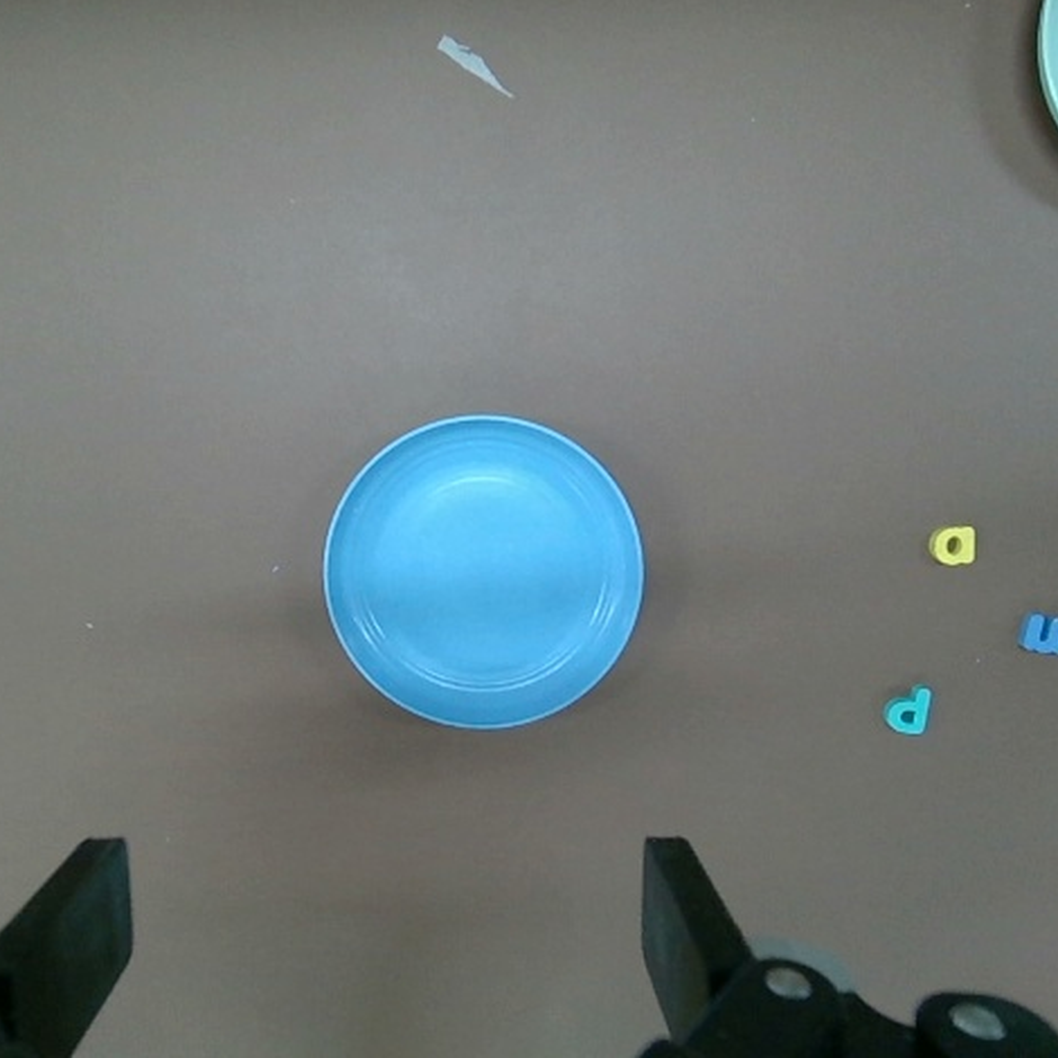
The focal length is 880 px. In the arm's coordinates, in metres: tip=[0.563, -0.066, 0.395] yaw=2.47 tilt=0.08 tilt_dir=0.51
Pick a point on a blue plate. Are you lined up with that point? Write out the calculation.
Blue plate: pixel (485, 545)
Going straight down, the gripper lands at: (446, 524)
Error right in the image ~ 0.025 m
Error up in the image ~ -0.014 m
Image right, in the arm's axes = (cos(yaw), sin(yaw)) = (cos(2.47), sin(2.47)) = (-0.783, 0.622)
Image up, in the arm's axes = (-sin(yaw), cos(yaw)) = (-0.622, -0.783)
Move = error right * image right + error up * image up = 0.025 * (-0.783, 0.622) + (-0.014) * (-0.622, -0.783) = (-0.011, 0.027) m
Target = tip + move = (0.563, -0.066) + (-0.011, 0.027) = (0.552, -0.039) m
Length of the move = sqrt((-0.011)**2 + 0.027**2) = 0.029 m
Lined up (within 0.02 m)? 0.029 >= 0.02, so no
